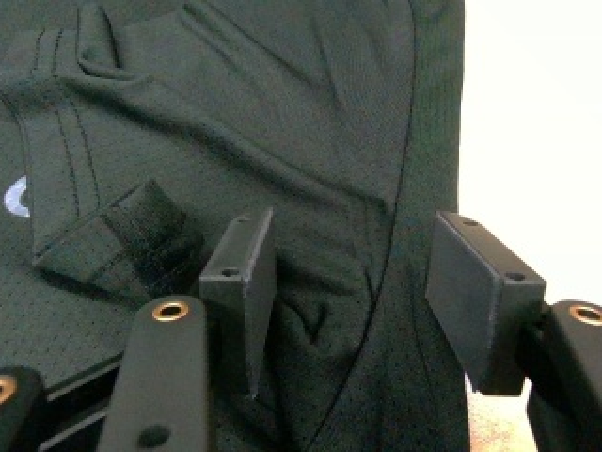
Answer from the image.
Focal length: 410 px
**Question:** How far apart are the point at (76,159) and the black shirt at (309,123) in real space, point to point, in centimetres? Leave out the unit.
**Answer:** 9.1

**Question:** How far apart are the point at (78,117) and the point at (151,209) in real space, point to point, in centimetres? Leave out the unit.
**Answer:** 8.2

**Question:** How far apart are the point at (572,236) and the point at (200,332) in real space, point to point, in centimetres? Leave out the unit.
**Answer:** 11.6

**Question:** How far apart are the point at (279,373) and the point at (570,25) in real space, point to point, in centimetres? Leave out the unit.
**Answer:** 19.4

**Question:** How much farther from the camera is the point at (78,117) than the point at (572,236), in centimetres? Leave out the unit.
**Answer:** 4.7

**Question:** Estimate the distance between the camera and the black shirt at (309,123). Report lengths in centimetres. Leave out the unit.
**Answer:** 16.5

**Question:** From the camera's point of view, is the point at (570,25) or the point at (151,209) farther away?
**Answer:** point at (570,25)

